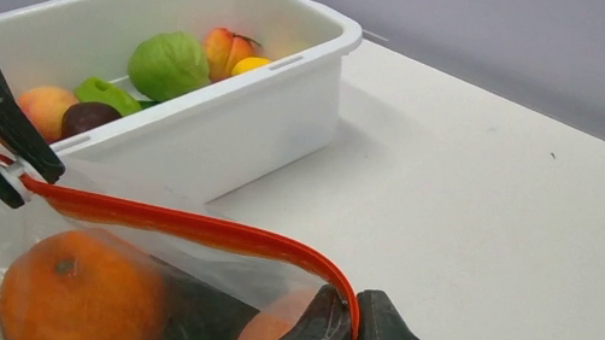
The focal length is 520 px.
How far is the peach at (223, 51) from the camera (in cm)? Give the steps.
Real span ≈ 5.5 cm
Edges: (207, 35), (235, 64)
Apparent span = √((235 − 207)² + (64 − 35)²) = 40 px
Depth = focal length × real span ÷ apparent span = 520 × 5.5 ÷ 40 = 71.5 cm
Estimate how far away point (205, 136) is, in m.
0.49
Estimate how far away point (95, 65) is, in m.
0.65
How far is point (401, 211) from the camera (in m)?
0.56
